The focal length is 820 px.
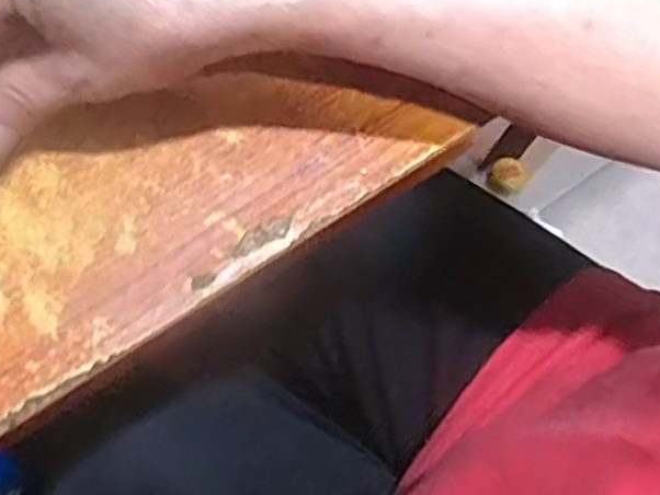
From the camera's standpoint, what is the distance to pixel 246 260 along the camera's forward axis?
0.297 metres

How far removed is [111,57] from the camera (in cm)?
25.1

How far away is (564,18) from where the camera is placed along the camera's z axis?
0.868 feet

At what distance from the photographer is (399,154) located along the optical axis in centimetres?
31.1

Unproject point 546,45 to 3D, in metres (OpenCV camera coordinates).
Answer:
(0.068, -0.065, 0.267)

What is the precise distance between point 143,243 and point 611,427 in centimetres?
17.4

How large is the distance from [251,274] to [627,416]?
13.6 cm

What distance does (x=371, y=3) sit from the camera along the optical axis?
0.836 feet

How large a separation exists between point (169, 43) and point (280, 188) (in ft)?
0.247

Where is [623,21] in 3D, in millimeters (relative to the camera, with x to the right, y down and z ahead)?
(91, -71, 266)

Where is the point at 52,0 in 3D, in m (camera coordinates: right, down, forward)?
(-0.083, -0.074, 0.236)

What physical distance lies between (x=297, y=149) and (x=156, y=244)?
0.064 m

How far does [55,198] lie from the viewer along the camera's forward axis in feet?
0.972

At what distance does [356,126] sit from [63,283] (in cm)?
12.4

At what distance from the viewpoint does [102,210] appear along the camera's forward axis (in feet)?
0.972

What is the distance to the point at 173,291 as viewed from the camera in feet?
0.951

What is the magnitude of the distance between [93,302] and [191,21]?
106 millimetres

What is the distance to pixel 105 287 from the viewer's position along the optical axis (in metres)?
0.289
